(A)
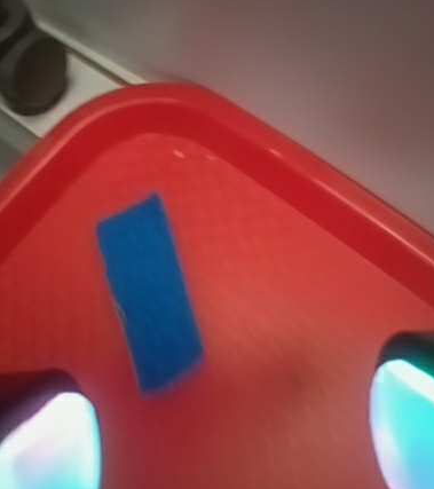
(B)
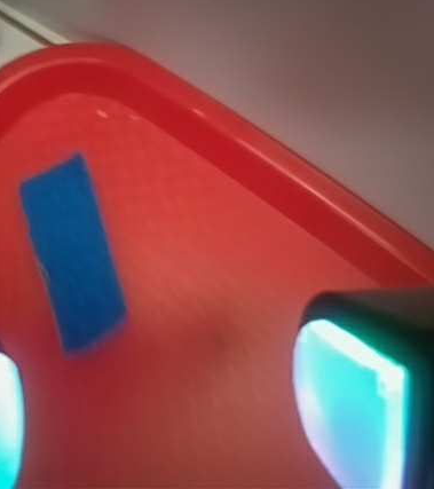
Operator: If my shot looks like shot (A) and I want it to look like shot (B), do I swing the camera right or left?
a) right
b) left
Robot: a
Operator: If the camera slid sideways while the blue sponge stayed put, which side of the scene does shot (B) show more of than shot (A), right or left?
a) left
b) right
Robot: b
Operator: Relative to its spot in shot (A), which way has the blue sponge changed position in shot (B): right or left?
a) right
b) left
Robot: b
